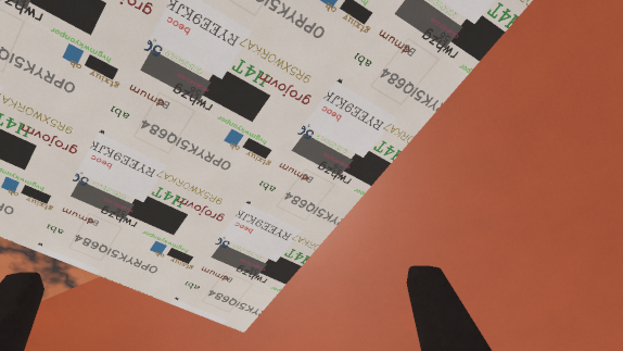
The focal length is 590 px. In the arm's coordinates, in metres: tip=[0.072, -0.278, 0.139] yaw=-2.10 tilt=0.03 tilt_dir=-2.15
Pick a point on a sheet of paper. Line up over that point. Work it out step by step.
Sheet of paper: pixel (166, 76)
Going straight down, the gripper lands at: (236, 48)
Error right in the image ≈ -0.028 m
Error up in the image ≈ -0.011 m
Image right, in the arm's axes = (cos(yaw), sin(yaw)) = (cos(-2.10), sin(-2.10)) = (-0.505, -0.863)
Image up, in the arm's axes = (-sin(yaw), cos(yaw)) = (0.863, -0.505)
Move = error right · image right + error up · image up = -0.028 · (-0.505, -0.863) + (-0.011) · (0.863, -0.505) = (0.005, 0.030) m
New position = tip + move = (0.072, -0.278) + (0.005, 0.030) = (0.077, -0.248) m
Distance to move = √(0.005² + 0.030²) = 0.030 m
Lined up before moving (within 0.02 m)? 0.030 ≥ 0.02, so no
